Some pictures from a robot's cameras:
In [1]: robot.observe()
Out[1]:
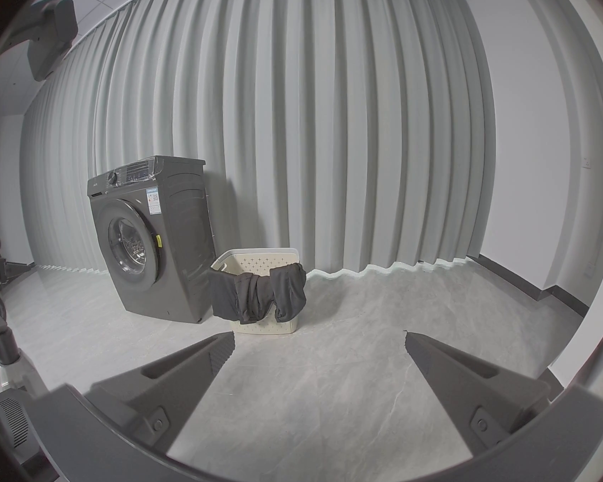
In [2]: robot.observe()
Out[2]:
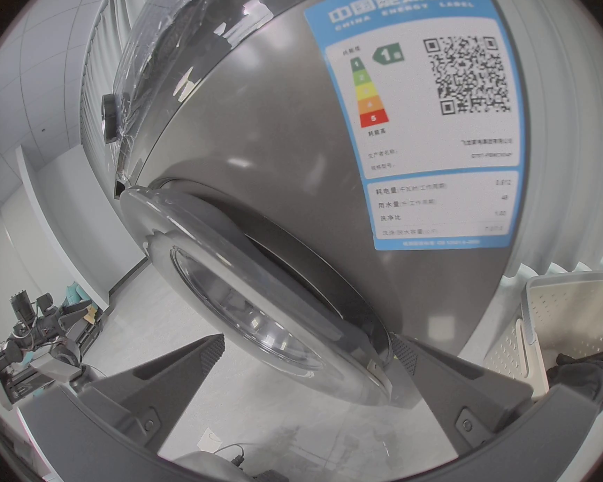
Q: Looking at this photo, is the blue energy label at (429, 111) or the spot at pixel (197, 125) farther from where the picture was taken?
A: The spot at pixel (197, 125)
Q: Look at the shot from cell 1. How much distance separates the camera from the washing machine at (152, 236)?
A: 27.9 inches
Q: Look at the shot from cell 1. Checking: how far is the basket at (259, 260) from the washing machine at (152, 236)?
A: 20.9 inches
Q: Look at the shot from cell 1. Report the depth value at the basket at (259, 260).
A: 37.8 inches
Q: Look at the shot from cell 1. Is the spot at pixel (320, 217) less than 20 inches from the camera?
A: Nope
